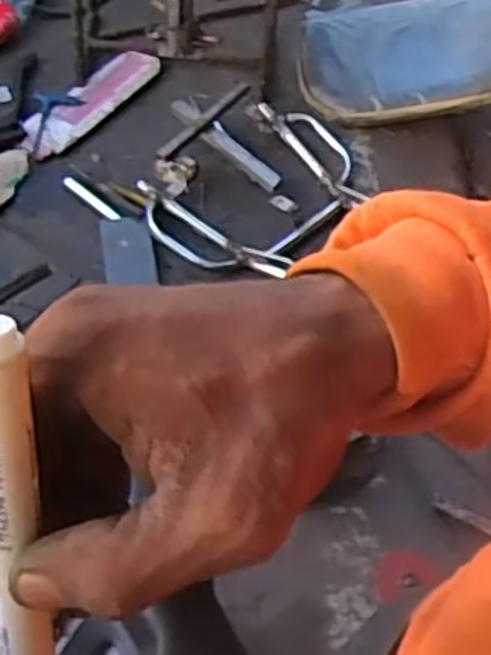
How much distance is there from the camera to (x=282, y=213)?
1646 mm

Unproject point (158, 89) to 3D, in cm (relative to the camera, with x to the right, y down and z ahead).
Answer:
(-17.7, -49.1, 180.8)

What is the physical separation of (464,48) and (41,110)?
859 millimetres

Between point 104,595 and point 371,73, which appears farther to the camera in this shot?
point 371,73

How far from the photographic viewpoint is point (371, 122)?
1.799 m

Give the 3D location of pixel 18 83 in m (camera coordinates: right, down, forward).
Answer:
(-0.456, -0.495, 1.795)

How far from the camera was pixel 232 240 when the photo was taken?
1.614 meters

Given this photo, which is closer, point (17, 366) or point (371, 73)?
point (17, 366)

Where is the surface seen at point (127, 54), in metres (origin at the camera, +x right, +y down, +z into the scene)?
(-0.248, -0.577, 1.855)

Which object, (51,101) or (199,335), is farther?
(51,101)

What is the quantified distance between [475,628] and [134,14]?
5.784 feet

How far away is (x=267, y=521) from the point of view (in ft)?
0.701

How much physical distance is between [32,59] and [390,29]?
2.462 feet

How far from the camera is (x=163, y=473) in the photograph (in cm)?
21.9

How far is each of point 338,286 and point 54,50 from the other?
173.2cm

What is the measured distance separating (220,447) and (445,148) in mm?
1752

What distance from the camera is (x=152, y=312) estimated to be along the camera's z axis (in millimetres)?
233

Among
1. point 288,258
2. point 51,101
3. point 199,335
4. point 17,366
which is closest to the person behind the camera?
point 17,366

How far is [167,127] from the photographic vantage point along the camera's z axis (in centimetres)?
180.7

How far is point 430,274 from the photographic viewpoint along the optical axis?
25.4 cm

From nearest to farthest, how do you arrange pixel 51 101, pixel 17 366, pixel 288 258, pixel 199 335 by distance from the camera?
pixel 17 366 < pixel 199 335 < pixel 288 258 < pixel 51 101

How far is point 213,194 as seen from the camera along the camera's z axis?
1668 millimetres

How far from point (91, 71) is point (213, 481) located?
5.747 feet
